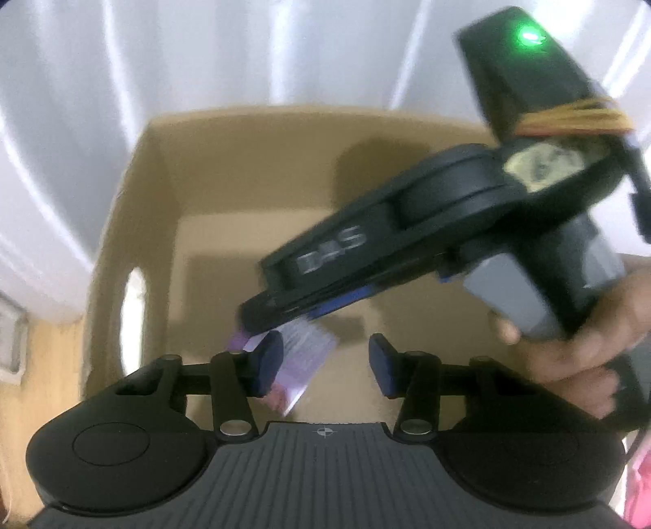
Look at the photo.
depth to the spot at pixel (x=251, y=42)	0.270 m
spatial distance the spot at pixel (x=386, y=438) to the spot at pixel (x=346, y=136)	0.238 m
the spot at pixel (x=87, y=186) z-depth	0.338 m
closest to lens, the spot at pixel (x=463, y=506) or the spot at pixel (x=352, y=180)	the spot at pixel (x=463, y=506)
the spot at pixel (x=87, y=186) to the spot at pixel (x=352, y=180) straight line	0.384 m
nearer of the spot at pixel (x=256, y=206) and the spot at pixel (x=386, y=438)	the spot at pixel (x=386, y=438)
the spot at pixel (x=346, y=136) z-depth	0.242 m
